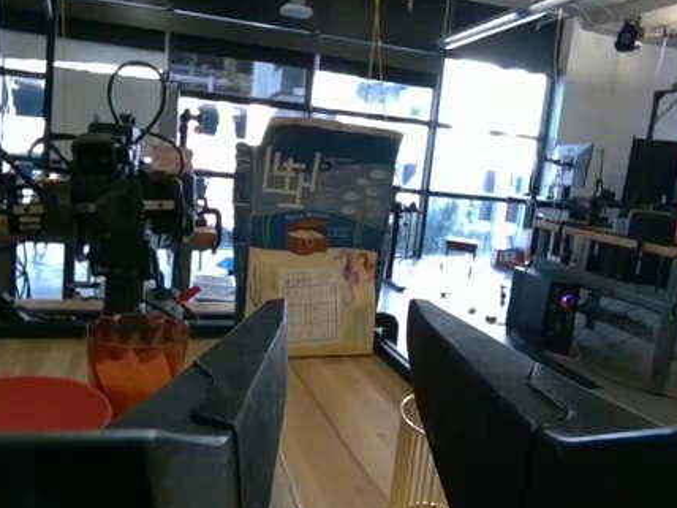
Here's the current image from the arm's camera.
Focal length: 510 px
camera range to the spot at pixel (326, 46) - 15 feet.
depth reading for the spot at pixel (516, 136) - 16 feet.
farther target (the spot at pixel (162, 367), the spot at pixel (551, 109)) - The spot at pixel (551, 109).
distance camera to the spot at pixel (271, 0) - 14 feet.
distance from camera to the spot at pixel (567, 109) - 15 feet.
